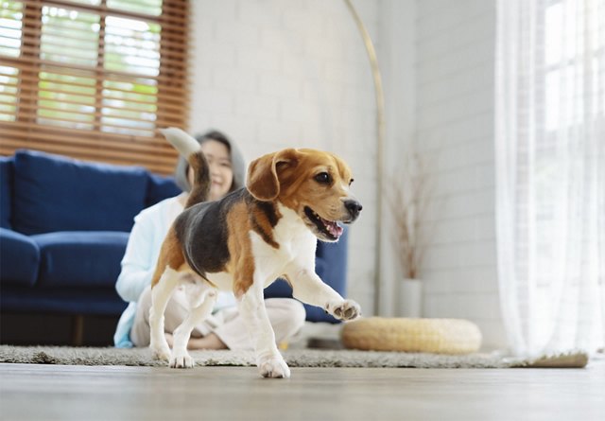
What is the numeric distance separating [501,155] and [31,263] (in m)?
2.18

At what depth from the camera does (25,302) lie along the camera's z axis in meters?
2.90

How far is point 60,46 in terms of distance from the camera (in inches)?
160

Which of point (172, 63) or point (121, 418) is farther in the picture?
point (172, 63)

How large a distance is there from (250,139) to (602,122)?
1960 millimetres

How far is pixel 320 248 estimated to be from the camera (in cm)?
330

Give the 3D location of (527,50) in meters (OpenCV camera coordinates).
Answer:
(1.07, -0.76, 3.62)

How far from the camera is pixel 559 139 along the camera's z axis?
337 centimetres

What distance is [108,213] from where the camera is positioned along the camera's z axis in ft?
11.8

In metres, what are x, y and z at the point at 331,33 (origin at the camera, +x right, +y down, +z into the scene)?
(0.18, -1.08, 4.66)

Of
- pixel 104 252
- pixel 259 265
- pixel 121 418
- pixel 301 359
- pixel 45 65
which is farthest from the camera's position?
pixel 45 65

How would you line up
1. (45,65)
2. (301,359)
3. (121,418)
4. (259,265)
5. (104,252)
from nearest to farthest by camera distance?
(121,418), (259,265), (301,359), (104,252), (45,65)

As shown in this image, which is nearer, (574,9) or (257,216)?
(257,216)

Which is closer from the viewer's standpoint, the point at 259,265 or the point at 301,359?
the point at 259,265

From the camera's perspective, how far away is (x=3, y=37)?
13.1 feet

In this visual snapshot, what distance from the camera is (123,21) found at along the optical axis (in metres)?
4.24

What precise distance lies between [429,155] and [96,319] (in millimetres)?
2161

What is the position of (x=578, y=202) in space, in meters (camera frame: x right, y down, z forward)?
(1.17, -0.03, 3.24)

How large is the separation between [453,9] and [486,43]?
40 cm

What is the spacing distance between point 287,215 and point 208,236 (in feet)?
0.54

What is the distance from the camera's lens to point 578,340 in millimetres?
3162

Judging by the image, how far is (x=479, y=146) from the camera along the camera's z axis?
412cm

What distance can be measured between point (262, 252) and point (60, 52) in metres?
3.23
